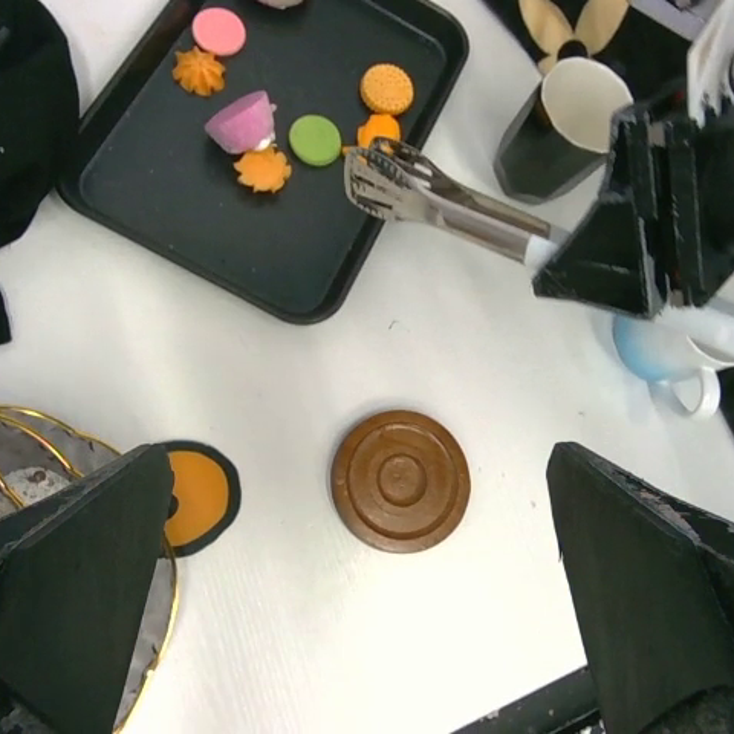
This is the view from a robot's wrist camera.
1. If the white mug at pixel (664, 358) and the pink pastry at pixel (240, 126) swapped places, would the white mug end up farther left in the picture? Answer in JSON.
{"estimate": "yes"}
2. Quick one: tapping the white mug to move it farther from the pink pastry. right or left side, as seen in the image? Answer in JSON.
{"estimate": "left"}
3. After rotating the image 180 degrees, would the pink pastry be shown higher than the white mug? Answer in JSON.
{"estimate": "no"}
